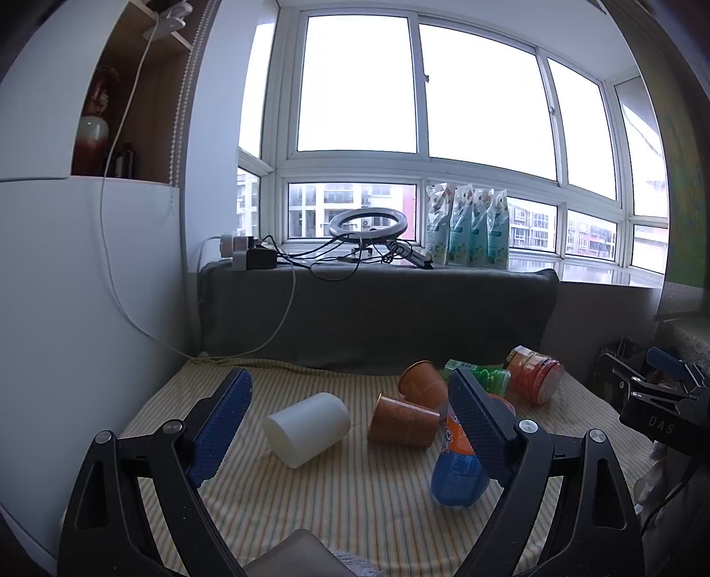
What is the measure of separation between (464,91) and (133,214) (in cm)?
159.5

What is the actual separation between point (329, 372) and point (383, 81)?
1409 mm

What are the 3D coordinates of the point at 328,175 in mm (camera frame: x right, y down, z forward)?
(-126, -539, 1227)

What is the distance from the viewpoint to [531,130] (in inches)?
46.14

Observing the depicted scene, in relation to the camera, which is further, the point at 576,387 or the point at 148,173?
the point at 148,173

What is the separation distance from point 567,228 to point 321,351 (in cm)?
160.2

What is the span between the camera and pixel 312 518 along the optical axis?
0.681 ft

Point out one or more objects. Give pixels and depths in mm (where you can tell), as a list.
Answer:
- white wall [89, 311]
- striped cloth [346, 502]: 233 mm
- white cup [307, 429]: 285 mm

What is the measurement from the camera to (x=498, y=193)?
0.671 meters

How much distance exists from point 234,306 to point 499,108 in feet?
5.384

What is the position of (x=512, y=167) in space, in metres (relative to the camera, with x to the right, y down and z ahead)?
(0.879, -0.678, 1.239)

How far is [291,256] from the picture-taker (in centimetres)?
60.6

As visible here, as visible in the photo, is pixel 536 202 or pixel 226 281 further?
pixel 536 202

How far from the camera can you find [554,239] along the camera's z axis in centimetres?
130.9

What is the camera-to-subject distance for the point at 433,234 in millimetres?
720

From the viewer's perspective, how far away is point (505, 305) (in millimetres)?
554

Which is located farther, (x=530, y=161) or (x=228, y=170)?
(x=530, y=161)

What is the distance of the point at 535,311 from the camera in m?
0.554
